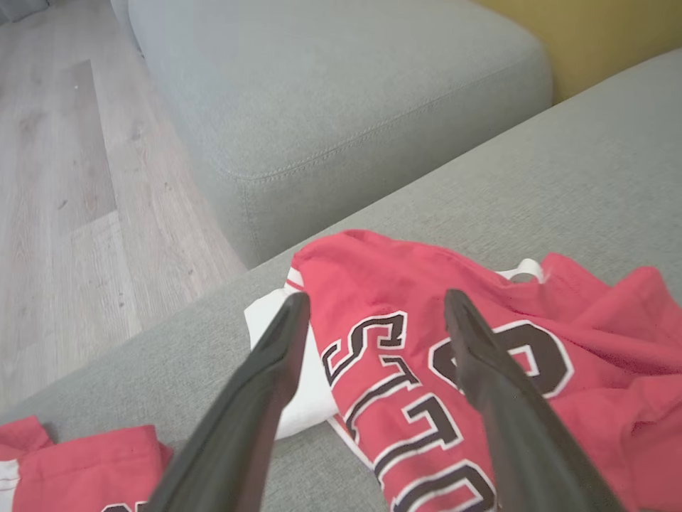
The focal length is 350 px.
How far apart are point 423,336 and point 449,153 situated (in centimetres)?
38.3

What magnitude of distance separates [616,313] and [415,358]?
11.8 cm

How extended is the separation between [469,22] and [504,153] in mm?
349

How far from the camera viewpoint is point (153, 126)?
1.244 m

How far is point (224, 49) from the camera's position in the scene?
0.607 meters

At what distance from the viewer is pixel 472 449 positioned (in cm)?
15.3

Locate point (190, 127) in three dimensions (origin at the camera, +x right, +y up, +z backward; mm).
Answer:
(-223, 191, -544)

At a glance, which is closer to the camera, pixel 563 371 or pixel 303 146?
pixel 563 371

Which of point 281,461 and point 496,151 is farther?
point 496,151

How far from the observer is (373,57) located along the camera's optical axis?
1.676ft

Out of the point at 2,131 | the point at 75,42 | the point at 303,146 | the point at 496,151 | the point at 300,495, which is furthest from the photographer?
the point at 75,42

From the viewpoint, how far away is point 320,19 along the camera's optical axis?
0.606 meters

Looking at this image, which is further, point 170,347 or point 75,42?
point 75,42

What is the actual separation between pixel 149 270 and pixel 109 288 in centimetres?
9.7

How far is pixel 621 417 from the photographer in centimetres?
13.5

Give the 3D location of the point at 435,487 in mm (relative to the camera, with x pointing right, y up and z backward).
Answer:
(41, -102, -143)

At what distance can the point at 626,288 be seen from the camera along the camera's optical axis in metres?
0.182

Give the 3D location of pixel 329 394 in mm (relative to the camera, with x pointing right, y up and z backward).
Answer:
(-7, -80, -199)

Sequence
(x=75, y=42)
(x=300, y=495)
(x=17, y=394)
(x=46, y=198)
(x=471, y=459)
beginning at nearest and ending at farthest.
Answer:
(x=471, y=459), (x=300, y=495), (x=17, y=394), (x=46, y=198), (x=75, y=42)

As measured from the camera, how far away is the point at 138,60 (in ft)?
5.324

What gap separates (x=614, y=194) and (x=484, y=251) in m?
0.125

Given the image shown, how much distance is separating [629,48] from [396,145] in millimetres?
407

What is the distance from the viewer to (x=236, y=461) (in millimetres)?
60
